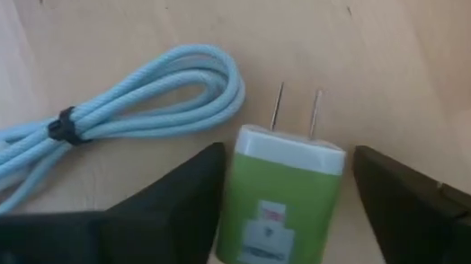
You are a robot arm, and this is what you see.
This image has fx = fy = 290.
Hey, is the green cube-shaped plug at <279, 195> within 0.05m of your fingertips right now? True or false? True.
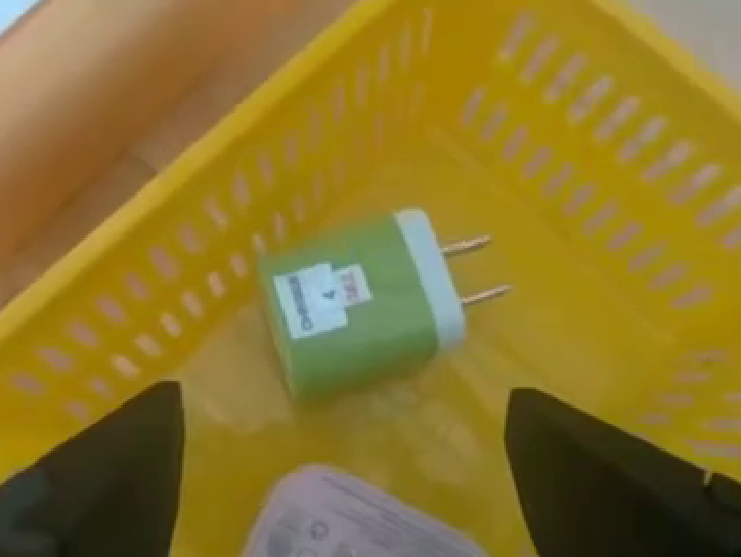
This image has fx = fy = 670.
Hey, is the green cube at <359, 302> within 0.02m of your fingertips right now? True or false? False.
